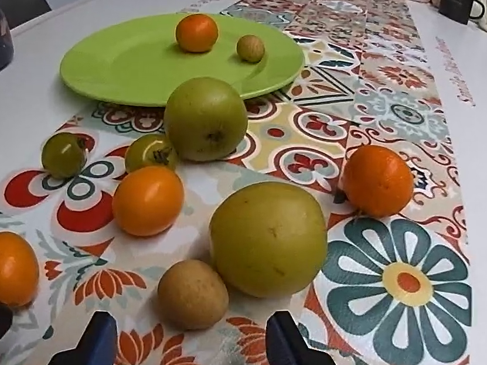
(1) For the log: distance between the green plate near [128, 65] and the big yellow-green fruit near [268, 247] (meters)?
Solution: 0.250 meters or so.
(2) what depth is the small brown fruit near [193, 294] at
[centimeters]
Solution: I'd say 13.4 centimeters.
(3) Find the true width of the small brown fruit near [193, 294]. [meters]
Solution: Something like 0.028 meters.
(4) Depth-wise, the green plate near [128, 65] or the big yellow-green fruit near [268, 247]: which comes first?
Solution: That's the big yellow-green fruit.
